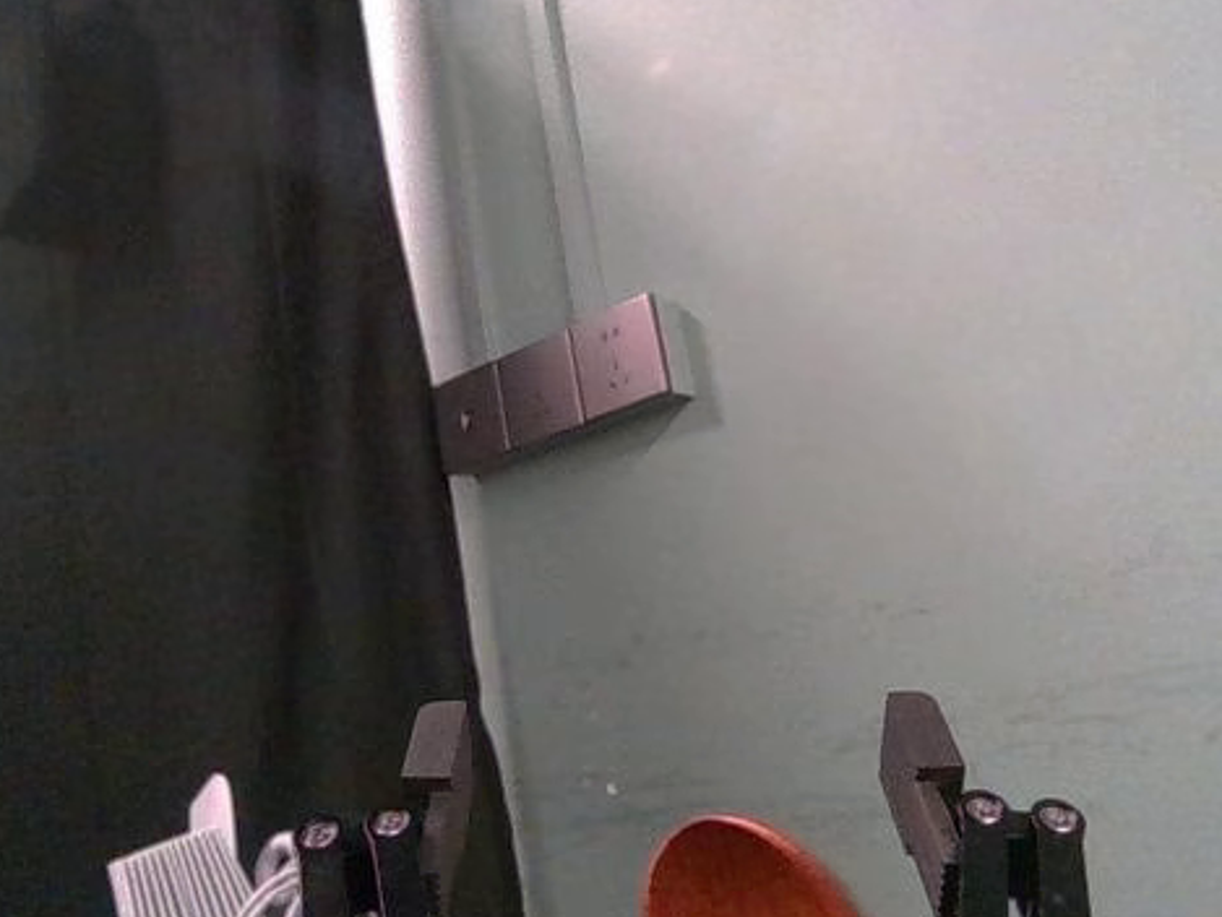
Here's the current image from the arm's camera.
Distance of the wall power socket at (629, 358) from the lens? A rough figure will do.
around 82 cm

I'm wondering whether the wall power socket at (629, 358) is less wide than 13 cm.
yes

